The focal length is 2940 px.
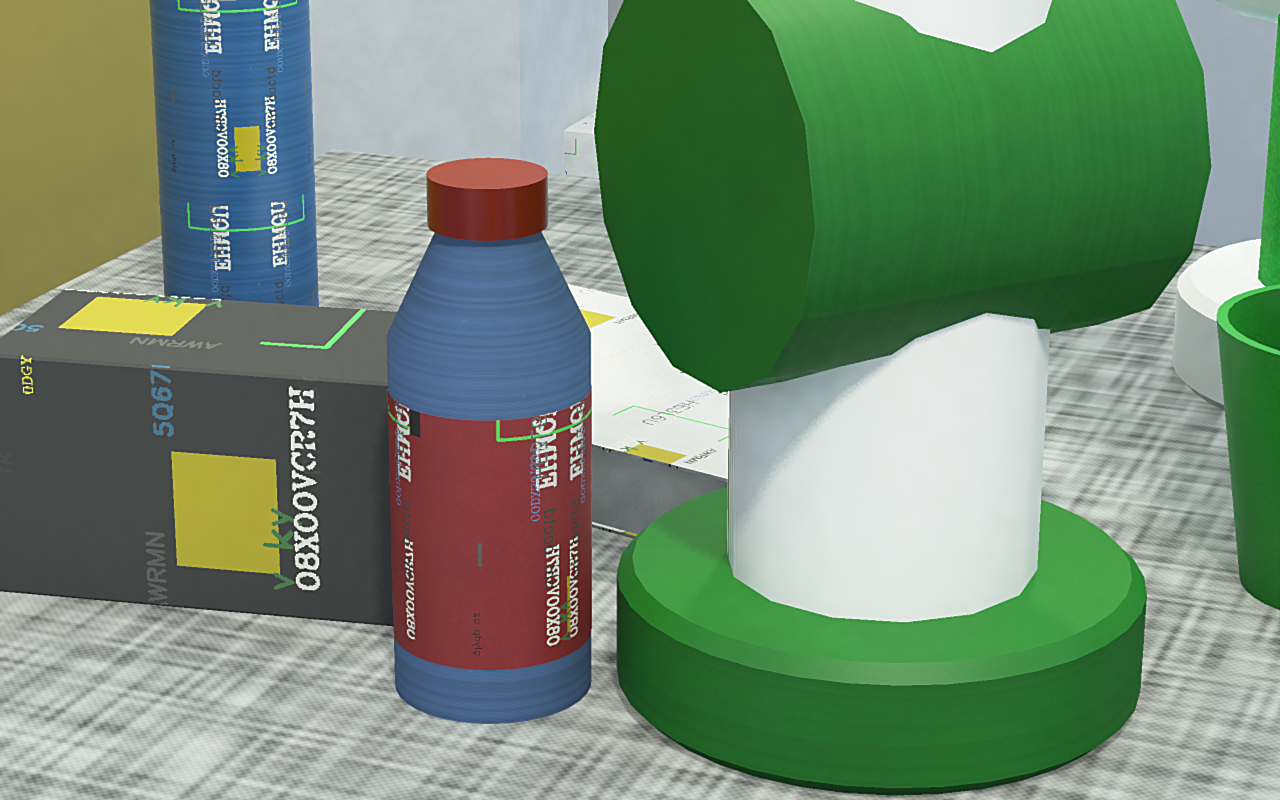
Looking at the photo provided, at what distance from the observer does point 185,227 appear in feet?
3.246

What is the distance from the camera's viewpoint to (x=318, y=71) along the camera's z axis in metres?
3.673

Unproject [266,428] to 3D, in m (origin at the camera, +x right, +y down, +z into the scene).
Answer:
(-0.100, 0.008, 0.789)

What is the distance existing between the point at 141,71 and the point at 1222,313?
0.630m

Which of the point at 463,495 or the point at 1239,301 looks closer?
the point at 463,495

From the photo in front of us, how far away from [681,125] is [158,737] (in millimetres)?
202

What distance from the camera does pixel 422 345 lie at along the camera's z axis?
719 millimetres

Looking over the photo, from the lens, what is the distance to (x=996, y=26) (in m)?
0.677

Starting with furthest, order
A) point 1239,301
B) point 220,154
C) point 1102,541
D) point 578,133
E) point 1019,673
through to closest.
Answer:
1. point 578,133
2. point 220,154
3. point 1239,301
4. point 1102,541
5. point 1019,673

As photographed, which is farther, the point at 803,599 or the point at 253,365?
the point at 253,365

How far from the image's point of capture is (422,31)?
360.1 centimetres

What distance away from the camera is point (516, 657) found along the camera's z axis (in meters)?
0.740

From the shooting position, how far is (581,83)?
3.756 metres

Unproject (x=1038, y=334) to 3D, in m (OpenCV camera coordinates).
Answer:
(0.098, -0.016, 0.719)

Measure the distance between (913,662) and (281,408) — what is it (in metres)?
0.194

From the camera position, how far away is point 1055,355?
1.026 meters

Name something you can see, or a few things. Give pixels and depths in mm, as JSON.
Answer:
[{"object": "box", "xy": [198, 455], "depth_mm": 796}]

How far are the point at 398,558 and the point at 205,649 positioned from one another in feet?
0.243
